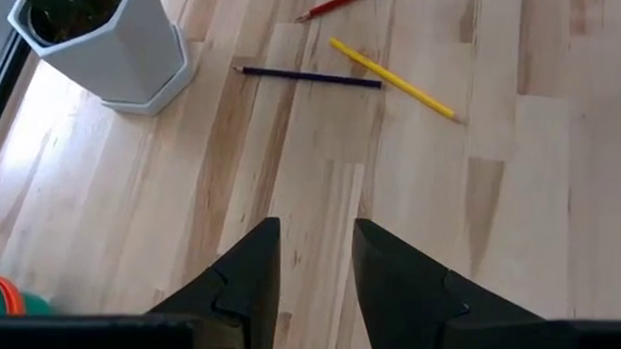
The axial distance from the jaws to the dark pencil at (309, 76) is 36 centimeters.
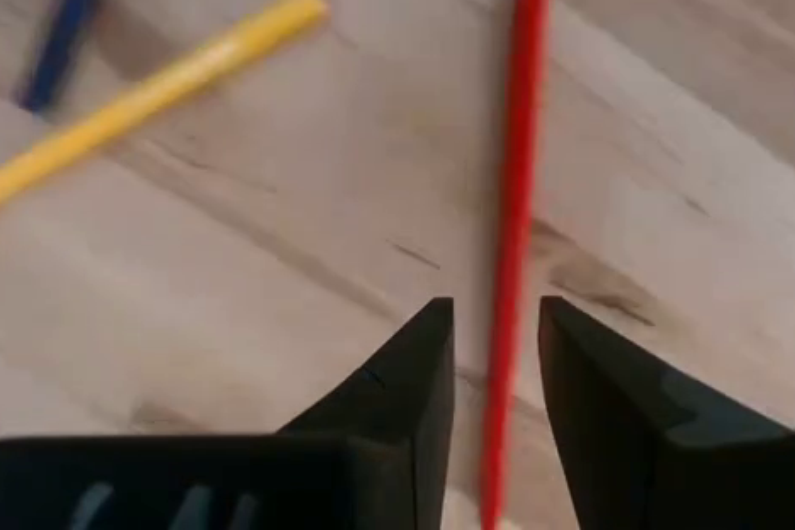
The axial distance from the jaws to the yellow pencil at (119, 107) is 5 centimeters.
